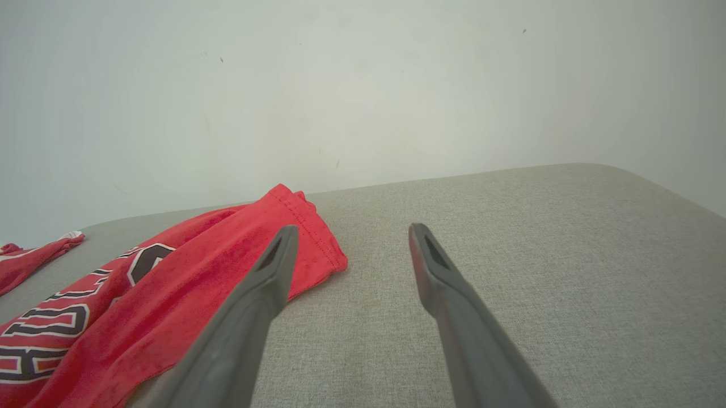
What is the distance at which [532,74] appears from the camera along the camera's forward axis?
0.506m

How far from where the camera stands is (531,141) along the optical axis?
1.834 ft

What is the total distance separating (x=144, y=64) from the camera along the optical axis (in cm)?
54.8

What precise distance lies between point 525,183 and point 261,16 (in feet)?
1.785

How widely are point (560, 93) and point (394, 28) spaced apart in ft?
1.102

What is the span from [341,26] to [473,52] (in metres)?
0.247

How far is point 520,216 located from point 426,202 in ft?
0.367

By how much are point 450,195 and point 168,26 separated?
62.4 centimetres

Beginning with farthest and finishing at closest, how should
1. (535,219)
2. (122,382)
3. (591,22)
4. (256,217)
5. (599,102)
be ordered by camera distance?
(599,102) → (591,22) → (535,219) → (256,217) → (122,382)

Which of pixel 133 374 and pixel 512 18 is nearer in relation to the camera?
pixel 133 374

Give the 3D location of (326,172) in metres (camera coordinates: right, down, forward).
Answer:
(-0.087, -0.122, 0.626)

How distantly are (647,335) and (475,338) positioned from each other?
199 mm

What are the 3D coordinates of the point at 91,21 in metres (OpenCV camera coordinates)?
(-0.558, -0.416, 0.516)

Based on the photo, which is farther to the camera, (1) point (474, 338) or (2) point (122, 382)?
(2) point (122, 382)

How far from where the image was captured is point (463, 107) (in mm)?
543

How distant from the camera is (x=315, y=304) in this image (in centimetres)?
24.0

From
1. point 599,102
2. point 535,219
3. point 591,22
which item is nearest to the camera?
point 535,219

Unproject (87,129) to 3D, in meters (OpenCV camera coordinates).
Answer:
(-0.659, -0.230, 0.621)

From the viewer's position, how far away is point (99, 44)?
0.536 meters

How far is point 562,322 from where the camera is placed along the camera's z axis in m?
0.192

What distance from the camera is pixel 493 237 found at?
0.281 metres

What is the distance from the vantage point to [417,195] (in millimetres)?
391

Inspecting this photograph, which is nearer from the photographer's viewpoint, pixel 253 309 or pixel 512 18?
pixel 253 309
